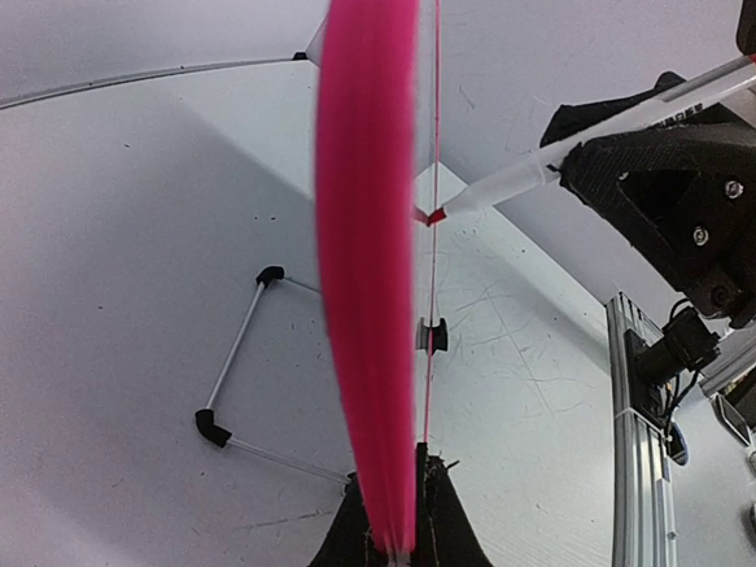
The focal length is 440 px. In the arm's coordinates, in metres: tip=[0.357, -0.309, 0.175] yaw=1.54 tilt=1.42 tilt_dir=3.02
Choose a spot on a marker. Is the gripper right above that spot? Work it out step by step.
Marker: at (684, 100)
Where the gripper would land: below the image
Gap right in the image ≈ 0.042 m
Gap up in the image ≈ 0.077 m
Image right, in the arm's axes = (cos(yaw), sin(yaw)) = (cos(1.54), sin(1.54)) = (0.031, 1.000)
Image up, in the arm's axes = (-sin(yaw), cos(yaw)) = (-1.000, 0.031)
Move = gap right × image right + gap up × image up = 0.042 × (0.031, 1.000) + 0.077 × (-1.000, 0.031) = (-0.076, 0.044) m
Target = tip + move = (0.357, -0.309) + (-0.076, 0.044) = (0.281, -0.265) m
Length of the move = √((-0.076)² + 0.044²) = 0.088 m
Lined up (within 0.02 m)? 0.088 ≥ 0.02, so no
